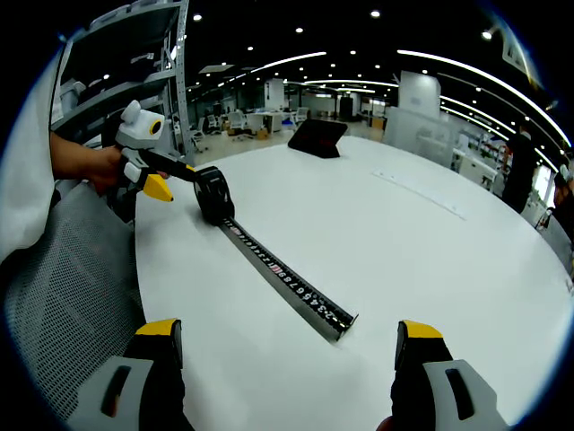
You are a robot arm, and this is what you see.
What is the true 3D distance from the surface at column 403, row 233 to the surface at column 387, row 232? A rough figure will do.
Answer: 30 mm
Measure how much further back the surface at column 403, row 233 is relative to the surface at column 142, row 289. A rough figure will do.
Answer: 95 mm
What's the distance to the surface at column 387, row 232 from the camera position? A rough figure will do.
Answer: 282 mm
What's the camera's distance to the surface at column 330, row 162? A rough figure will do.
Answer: 537 mm
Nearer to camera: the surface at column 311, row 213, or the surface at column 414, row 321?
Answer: the surface at column 414, row 321
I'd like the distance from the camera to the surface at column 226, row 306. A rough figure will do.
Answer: 182 mm
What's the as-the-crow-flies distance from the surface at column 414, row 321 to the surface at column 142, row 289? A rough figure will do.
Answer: 335 mm
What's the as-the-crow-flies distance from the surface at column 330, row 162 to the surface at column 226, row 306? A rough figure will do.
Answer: 490 mm
